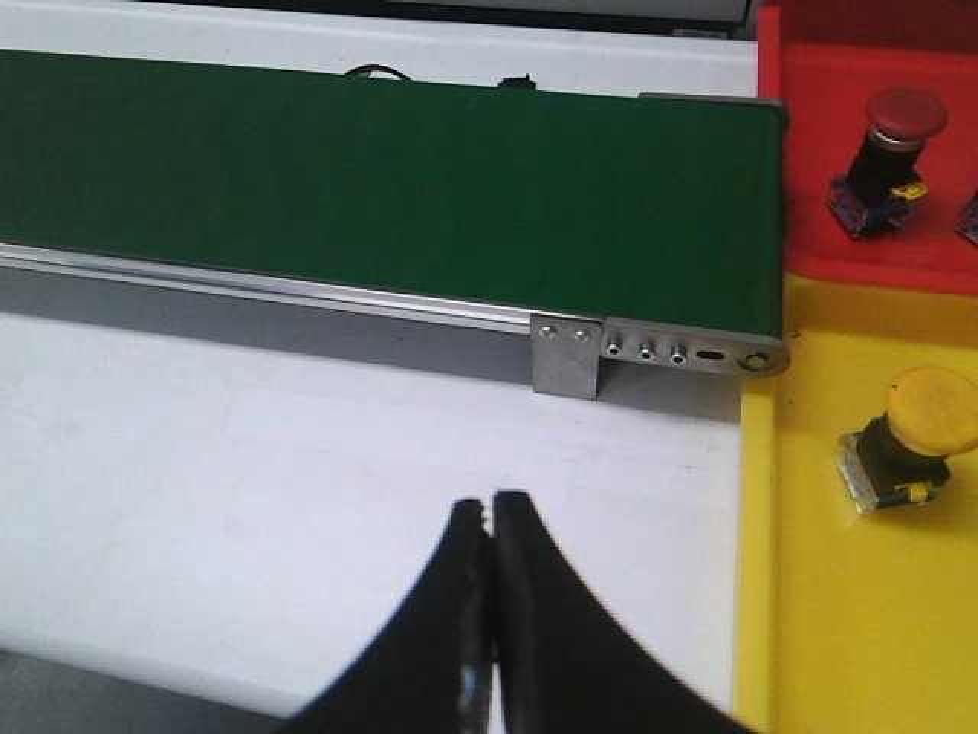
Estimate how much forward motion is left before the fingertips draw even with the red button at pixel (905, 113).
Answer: 30.1 centimeters.
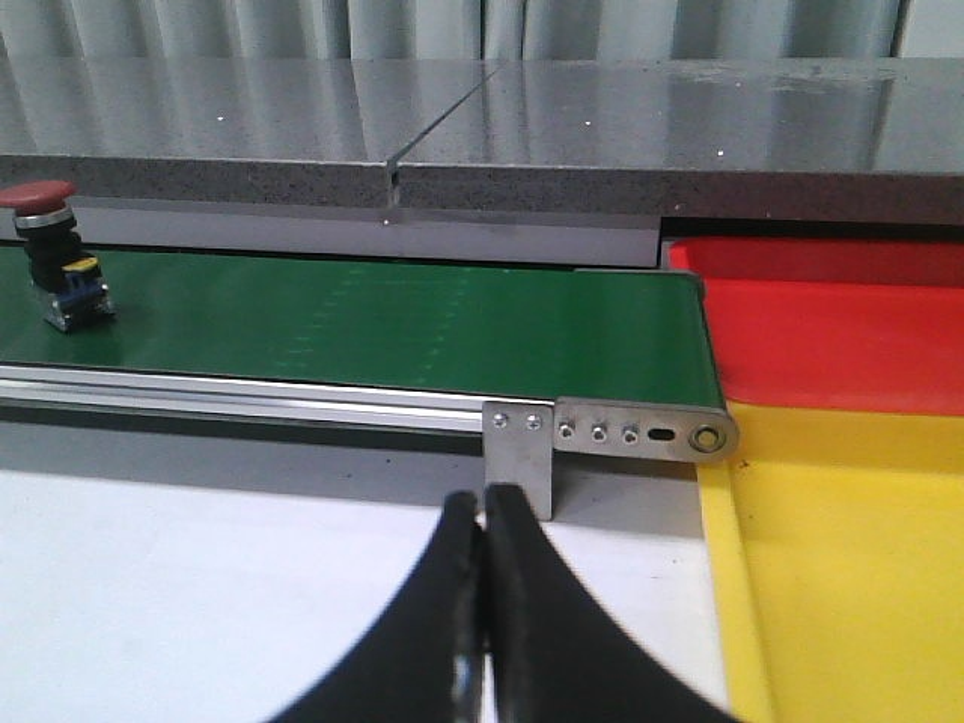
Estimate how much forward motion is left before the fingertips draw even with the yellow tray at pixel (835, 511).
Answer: 21.6 centimeters.
